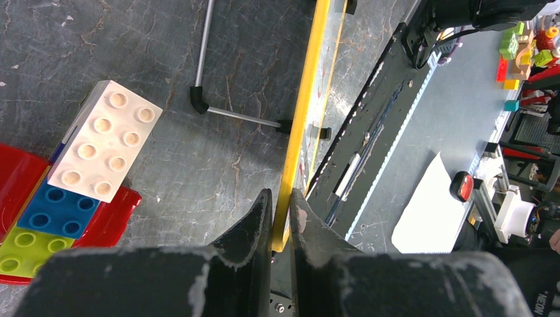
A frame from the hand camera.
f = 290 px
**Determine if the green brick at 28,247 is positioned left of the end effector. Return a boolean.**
True

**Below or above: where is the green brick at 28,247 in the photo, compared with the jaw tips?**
In the photo, the green brick at 28,247 is below the jaw tips.

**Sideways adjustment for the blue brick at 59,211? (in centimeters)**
Looks like 13.0 cm left.

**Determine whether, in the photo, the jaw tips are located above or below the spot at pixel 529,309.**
The jaw tips appear above the spot at pixel 529,309 in the photo.

